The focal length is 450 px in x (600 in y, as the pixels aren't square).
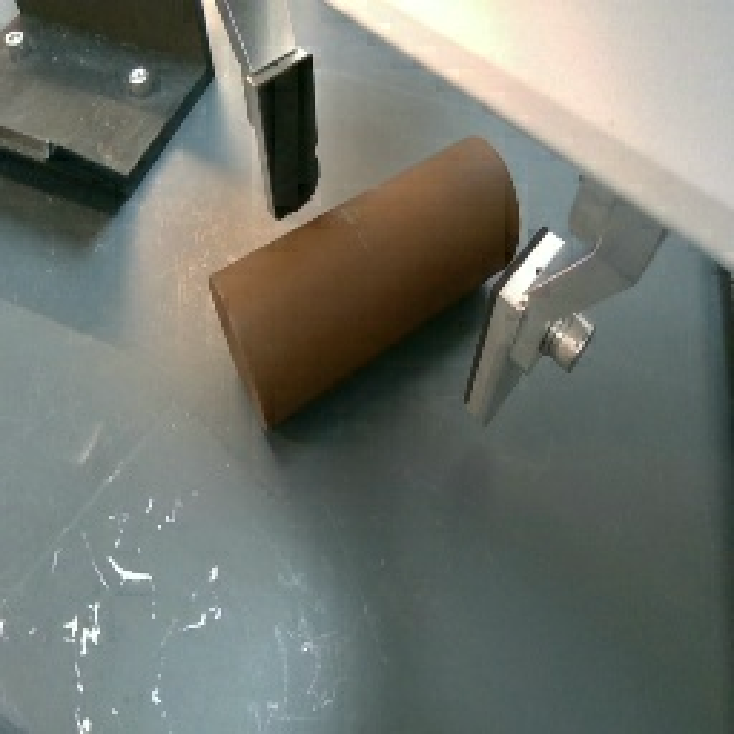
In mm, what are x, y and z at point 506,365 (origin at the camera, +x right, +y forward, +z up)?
(39, 119, 0)

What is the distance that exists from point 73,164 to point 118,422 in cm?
8.5

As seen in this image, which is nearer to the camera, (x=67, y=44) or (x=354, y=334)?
(x=354, y=334)

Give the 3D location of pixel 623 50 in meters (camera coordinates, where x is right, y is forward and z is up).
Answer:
(0.037, 0.061, 0.033)

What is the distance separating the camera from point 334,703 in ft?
0.39

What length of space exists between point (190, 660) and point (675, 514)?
0.15m

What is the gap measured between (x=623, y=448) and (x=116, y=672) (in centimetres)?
16.4

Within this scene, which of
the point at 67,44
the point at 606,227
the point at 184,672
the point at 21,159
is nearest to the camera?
the point at 606,227

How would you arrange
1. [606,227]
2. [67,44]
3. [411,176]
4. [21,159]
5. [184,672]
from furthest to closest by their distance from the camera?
1. [67,44]
2. [21,159]
3. [411,176]
4. [184,672]
5. [606,227]

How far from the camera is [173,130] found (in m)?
0.22

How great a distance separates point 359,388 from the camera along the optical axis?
0.521ft

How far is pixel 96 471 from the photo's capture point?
5.68 inches

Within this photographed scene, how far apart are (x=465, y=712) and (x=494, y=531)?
3.9 cm

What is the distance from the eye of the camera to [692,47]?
5.7 cm

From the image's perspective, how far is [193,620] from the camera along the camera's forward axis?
0.13 meters

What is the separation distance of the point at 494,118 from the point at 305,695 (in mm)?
212

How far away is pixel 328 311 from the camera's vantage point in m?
0.13

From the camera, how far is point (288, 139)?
0.16 meters

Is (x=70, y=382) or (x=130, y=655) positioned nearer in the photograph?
(x=130, y=655)

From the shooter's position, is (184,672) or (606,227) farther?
(184,672)

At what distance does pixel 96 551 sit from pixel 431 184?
13.6 centimetres

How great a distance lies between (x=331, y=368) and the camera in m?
0.14

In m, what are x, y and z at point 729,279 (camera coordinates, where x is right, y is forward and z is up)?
(0.154, 0.184, 0.027)
